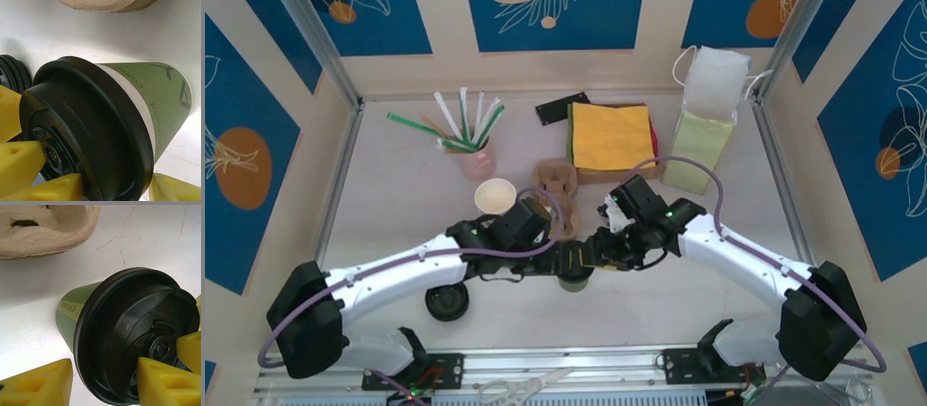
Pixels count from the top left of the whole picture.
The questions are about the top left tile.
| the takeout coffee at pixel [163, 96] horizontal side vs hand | Right |
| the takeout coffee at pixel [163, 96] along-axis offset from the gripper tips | 4 cm |
